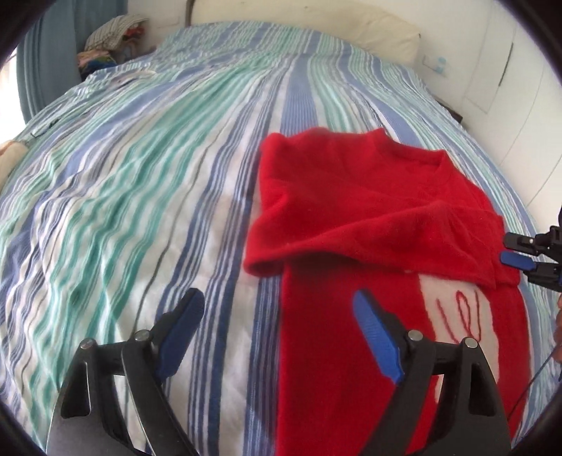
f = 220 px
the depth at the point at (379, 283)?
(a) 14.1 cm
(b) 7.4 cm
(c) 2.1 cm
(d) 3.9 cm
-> a
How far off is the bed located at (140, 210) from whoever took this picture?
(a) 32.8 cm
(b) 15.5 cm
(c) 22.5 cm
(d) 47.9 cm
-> b
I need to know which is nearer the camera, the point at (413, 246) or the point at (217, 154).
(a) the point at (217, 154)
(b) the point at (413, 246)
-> b
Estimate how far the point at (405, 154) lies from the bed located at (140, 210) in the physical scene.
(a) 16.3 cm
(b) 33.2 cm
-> b
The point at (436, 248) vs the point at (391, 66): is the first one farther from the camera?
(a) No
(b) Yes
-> a
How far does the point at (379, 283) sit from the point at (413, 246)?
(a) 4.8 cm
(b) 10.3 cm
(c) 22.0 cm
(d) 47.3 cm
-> a
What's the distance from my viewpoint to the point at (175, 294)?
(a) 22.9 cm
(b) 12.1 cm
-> b
